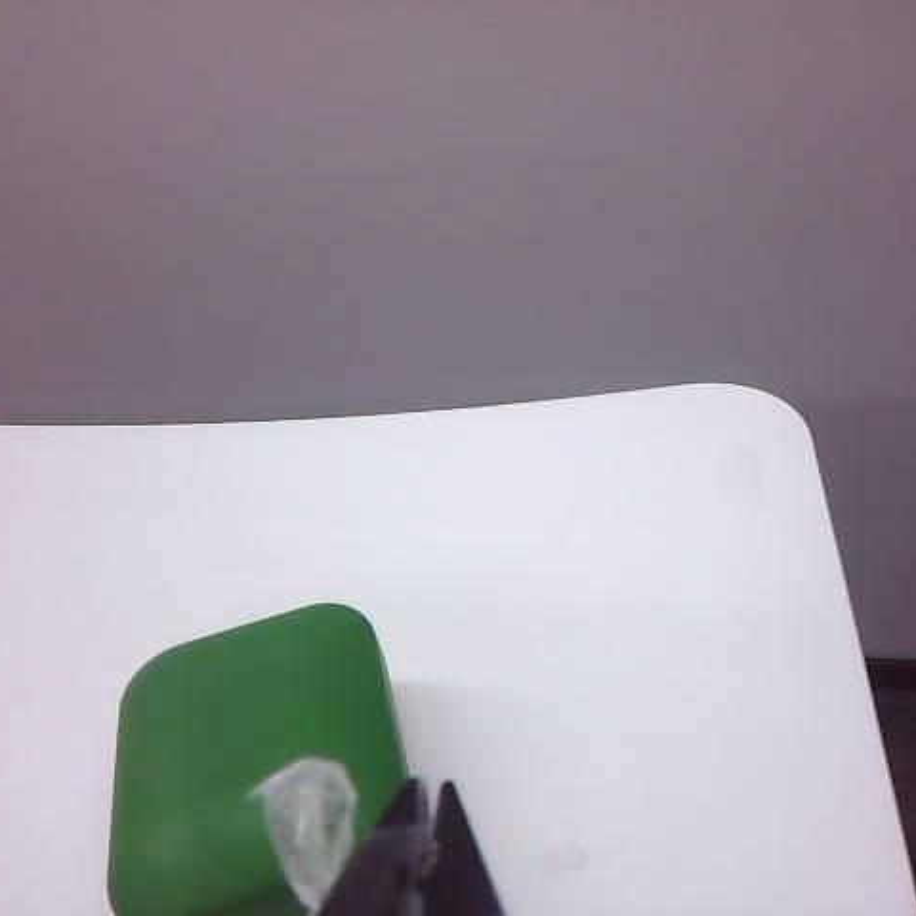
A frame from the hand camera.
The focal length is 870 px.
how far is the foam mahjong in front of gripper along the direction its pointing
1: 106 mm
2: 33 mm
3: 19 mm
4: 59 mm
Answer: 1
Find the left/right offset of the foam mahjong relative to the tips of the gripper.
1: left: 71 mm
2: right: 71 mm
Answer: 1
